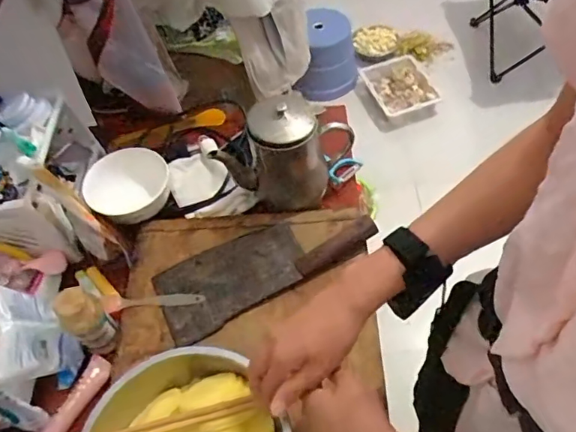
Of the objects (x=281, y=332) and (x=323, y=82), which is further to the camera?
(x=323, y=82)

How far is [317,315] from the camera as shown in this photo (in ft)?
1.451

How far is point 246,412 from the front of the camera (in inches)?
20.36

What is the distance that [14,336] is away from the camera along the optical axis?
577 millimetres

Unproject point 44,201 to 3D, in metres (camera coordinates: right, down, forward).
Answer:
(-0.336, -0.020, 0.698)

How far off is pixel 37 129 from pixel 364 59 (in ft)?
5.147

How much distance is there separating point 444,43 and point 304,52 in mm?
984

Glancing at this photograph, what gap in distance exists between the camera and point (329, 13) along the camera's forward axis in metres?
2.019

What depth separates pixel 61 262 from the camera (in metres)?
0.752

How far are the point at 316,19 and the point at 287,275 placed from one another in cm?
156.1

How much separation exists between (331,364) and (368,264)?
0.097 meters

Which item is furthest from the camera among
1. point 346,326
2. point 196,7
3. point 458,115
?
point 458,115

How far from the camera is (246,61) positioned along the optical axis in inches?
52.44

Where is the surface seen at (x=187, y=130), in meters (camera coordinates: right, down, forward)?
(-0.188, -0.161, 0.929)

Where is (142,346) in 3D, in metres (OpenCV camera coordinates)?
(-0.192, 0.172, 0.661)

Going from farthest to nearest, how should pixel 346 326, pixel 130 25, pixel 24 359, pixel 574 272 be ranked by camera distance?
1. pixel 130 25
2. pixel 24 359
3. pixel 346 326
4. pixel 574 272

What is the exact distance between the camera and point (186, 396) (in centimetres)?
55.3

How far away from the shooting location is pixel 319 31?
6.308 feet

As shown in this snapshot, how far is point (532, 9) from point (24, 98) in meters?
1.666

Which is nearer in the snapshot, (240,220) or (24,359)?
(24,359)

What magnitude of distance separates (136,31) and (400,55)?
151.9 centimetres

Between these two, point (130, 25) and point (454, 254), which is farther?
point (130, 25)

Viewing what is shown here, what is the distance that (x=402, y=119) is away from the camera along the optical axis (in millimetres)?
1945
